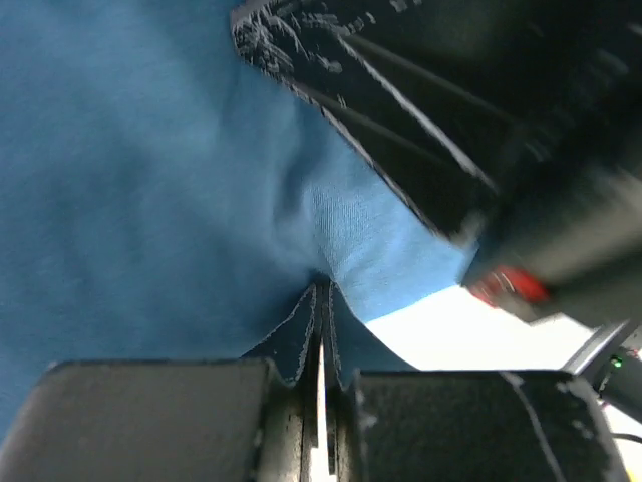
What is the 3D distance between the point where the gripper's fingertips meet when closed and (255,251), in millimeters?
33

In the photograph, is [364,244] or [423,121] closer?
[423,121]

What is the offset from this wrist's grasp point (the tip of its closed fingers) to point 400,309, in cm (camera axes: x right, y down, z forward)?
(3.4, 1.1, 2.5)

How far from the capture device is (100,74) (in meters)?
0.092

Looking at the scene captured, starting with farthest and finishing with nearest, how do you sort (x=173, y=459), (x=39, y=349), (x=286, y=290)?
(x=286, y=290), (x=39, y=349), (x=173, y=459)

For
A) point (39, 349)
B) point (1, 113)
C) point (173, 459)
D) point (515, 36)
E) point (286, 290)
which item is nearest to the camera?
point (173, 459)

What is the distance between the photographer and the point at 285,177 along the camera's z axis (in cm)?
12.7

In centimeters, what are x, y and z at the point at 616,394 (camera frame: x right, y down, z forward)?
(32.4, 17.0, 43.5)

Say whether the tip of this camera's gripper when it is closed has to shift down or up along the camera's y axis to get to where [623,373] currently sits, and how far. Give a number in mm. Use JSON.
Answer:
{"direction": "down", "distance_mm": 128}

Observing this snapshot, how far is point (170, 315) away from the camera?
0.127 metres

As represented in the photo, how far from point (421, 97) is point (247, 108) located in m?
0.056

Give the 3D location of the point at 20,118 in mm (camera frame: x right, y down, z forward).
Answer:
(-70, -28, 89)

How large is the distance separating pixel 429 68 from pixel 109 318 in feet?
0.363

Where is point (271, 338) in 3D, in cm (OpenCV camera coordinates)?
(-1.3, 2.2, 9.2)

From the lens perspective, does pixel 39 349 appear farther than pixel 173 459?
Yes

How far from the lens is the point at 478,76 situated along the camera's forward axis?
0.072 meters

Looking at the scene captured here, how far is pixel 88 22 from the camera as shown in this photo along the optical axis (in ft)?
0.283

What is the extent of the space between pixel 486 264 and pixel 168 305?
0.319 ft

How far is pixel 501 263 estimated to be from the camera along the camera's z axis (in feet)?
0.225

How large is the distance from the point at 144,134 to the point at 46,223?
34 mm

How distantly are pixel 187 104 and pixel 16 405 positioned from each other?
10.0 centimetres

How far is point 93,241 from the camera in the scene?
0.108m

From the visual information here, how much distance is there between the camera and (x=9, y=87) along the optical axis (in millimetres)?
85

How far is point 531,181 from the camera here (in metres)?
0.063

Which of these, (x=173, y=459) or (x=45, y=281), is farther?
(x=45, y=281)

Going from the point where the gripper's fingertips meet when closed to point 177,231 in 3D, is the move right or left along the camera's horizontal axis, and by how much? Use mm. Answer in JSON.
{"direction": "left", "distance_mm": 43}
